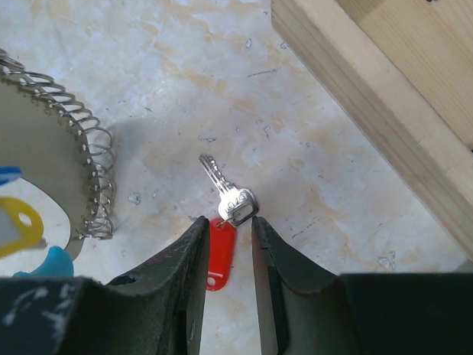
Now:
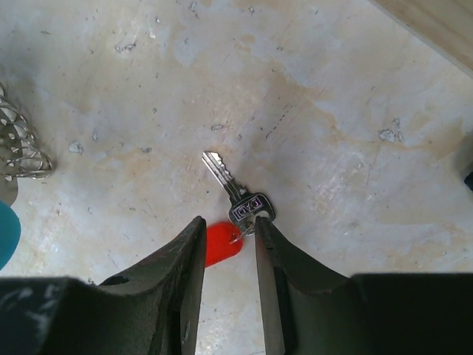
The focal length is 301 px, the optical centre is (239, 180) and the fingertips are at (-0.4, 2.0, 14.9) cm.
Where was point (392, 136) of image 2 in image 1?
[387, 263]
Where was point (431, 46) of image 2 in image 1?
[425, 208]
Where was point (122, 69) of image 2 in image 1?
[198, 152]
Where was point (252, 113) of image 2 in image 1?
[287, 216]
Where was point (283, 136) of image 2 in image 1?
[306, 240]
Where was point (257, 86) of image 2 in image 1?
[296, 197]
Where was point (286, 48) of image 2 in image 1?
[325, 177]
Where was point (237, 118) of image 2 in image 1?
[275, 216]
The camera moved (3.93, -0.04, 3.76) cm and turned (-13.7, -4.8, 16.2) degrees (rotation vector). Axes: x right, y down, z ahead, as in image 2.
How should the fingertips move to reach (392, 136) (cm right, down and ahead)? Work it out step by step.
In image 1: (387, 263)
Lens distortion: small
Without the rotation = (387, 263) rotated by (13.7, 4.8, -16.2) degrees = (424, 143)
Disparity in x = 424 - 392 = 32 px
Pixels from centre = 424 - 239 = 185 px
Depth = (focal length · move right - pixels from centre · move ahead) / disparity = (301 · 3.93 - 185 · 3.76) / 32 = (1182.93 - 695.6) / 32 = 487.33 / 32 = 15.2 cm
Right of the camera = (x - centre x) · depth / focal length = (392 - 239) · 15.2 / 301 = 7.7 cm
Down from the camera = (y - centre y) · depth / focal length = (136 - 180) · 15.2 / 301 = -2.2 cm
Offset = (right, down, depth) - fingertips = (7.7, -2.2, 15.2) - (-0.4, 2.0, 14.9) = (8.1, -4.2, 0.3) cm
Would the fingertips close on that exact spot? no
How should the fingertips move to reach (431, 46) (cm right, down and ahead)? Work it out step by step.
In image 1: (425, 208)
Lens distortion: small, but the point shifts too little to triangulate reliably
Estimated depth ≈ 13.2 cm
Right of the camera = (x - centre x) · depth / focal length = (431 - 239) · 13.2 / 301 = 8.4 cm
Down from the camera = (y - centre y) · depth / focal length = (46 - 180) · 13.2 / 301 = -5.9 cm
Offset = (right, down, depth) - fingertips = (8.4, -5.9, 13.2) - (-0.4, 2.0, 14.9) = (8.8, -7.9, -1.7) cm
Would the fingertips close on that exact spot? no
